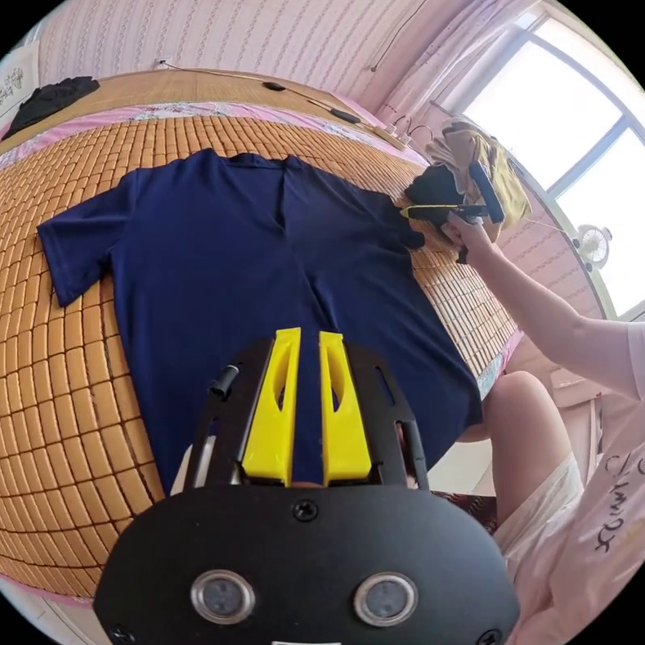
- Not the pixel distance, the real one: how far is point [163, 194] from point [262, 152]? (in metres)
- The distance is about 0.271m.
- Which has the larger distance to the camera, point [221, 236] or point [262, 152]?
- That's point [262, 152].
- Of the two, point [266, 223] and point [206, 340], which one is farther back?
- Point [266, 223] is the more distant one.
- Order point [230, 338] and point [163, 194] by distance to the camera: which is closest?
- Looks like point [230, 338].
